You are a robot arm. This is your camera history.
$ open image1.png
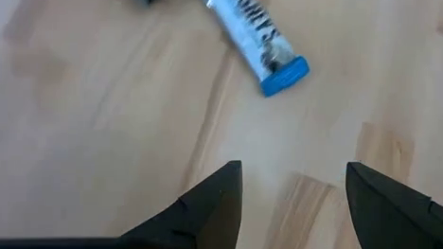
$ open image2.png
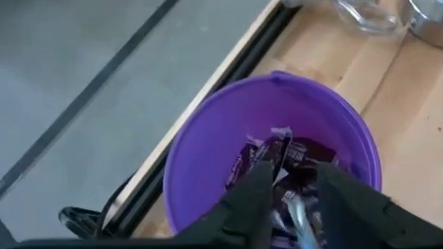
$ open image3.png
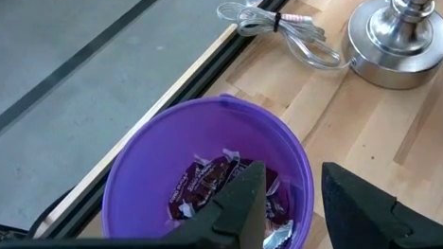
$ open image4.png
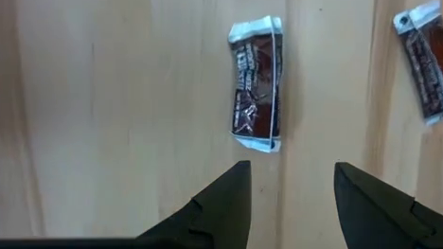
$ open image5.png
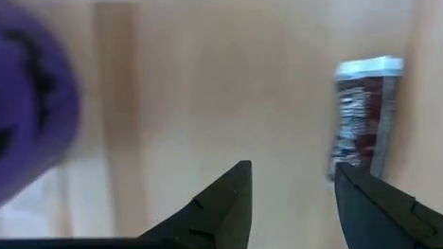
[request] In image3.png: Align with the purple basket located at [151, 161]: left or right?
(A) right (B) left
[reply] B
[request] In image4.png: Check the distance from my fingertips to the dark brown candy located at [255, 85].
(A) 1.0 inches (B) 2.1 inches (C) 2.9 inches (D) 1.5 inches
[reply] C
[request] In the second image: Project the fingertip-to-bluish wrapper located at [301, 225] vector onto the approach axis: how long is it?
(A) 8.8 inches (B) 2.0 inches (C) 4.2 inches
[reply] C
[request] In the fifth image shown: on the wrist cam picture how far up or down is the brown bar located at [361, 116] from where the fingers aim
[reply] up by 0.2 inches
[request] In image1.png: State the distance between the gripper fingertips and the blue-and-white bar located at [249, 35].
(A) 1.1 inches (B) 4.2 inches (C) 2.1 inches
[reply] B
